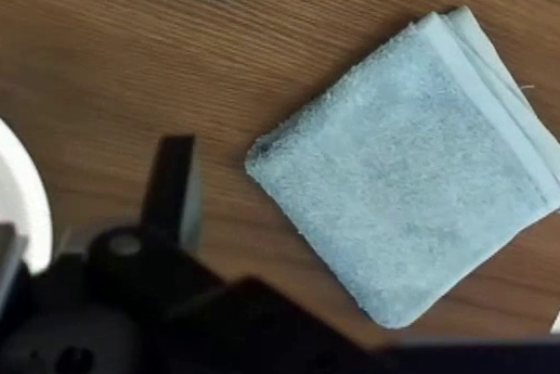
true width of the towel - 7 in.
